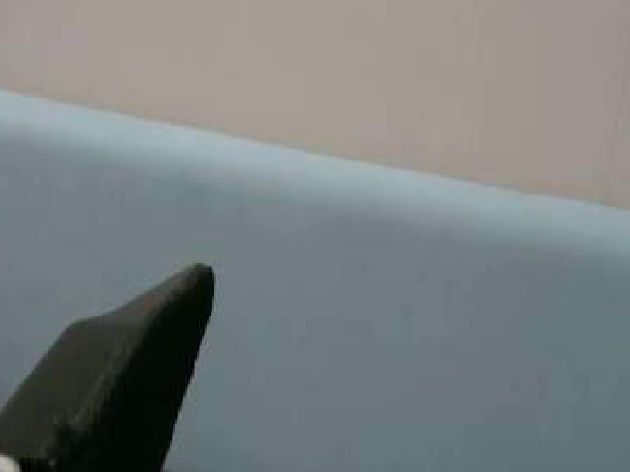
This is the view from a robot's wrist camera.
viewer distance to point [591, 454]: 619 millimetres
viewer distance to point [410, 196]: 675 millimetres
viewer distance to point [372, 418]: 706 millimetres
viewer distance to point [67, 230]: 825 millimetres
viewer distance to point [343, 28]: 775 millimetres
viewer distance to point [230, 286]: 752 millimetres
